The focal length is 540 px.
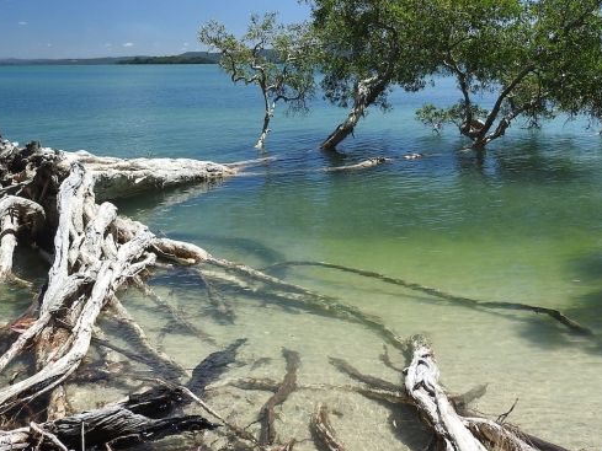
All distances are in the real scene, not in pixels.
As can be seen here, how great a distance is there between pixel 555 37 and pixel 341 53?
433 inches

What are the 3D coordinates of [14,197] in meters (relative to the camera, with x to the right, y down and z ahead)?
(-7.21, -0.73, 13.44)

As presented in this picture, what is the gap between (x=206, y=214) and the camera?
17.9 meters

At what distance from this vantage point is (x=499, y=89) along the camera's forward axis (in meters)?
28.6

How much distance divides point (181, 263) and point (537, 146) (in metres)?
24.4

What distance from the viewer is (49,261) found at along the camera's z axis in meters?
12.5

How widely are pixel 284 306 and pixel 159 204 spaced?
35.1 feet

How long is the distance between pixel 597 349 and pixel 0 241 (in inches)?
517

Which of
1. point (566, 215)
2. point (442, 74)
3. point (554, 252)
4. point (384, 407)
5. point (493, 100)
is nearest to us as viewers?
point (384, 407)

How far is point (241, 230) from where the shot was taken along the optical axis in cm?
1597

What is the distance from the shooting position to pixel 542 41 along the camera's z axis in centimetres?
2356

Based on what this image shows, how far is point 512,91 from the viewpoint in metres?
28.2

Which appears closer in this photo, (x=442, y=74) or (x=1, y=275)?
(x=1, y=275)

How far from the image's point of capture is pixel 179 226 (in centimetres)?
1642

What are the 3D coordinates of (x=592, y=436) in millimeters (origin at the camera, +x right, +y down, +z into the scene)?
(3221, 2319, 6188)

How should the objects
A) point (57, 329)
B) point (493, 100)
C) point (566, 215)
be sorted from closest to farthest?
point (57, 329) → point (566, 215) → point (493, 100)

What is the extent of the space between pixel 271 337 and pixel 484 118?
93.4 feet

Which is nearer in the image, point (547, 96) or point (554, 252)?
point (554, 252)

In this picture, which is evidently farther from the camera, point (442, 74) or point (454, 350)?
point (442, 74)

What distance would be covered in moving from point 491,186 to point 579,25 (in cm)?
907

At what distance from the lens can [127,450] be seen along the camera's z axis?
5511 mm

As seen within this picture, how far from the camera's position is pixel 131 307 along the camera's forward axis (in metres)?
10.2

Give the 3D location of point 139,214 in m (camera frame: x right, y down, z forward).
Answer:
(-5.41, -0.40, 18.02)
